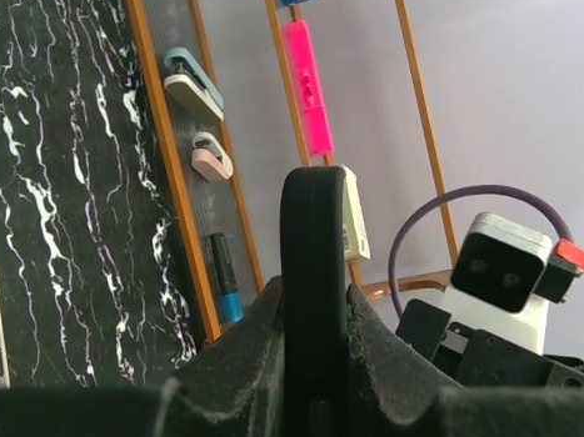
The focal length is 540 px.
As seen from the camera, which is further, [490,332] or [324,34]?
[324,34]

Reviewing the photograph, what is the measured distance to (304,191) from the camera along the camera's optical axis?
108mm

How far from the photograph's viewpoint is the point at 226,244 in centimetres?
65.2

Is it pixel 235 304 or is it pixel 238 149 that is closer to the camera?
pixel 235 304

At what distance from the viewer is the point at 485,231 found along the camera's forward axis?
27.3cm

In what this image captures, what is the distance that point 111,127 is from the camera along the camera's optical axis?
1.748 feet

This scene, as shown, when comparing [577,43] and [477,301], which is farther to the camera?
[577,43]

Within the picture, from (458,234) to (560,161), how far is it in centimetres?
16.7

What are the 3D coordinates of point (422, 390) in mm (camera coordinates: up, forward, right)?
(-24, 75, 19)

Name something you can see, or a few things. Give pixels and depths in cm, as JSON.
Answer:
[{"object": "held phone", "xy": [314, 262], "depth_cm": 10.4}]

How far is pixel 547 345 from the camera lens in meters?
0.721

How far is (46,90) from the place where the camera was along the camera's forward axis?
45.5 cm

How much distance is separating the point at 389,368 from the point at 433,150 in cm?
54.3

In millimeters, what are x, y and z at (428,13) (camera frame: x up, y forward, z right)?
(285, 742, 190)

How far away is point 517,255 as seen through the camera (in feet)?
0.885

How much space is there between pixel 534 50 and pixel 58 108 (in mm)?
588

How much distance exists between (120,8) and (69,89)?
0.162 m

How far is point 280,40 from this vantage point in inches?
22.99
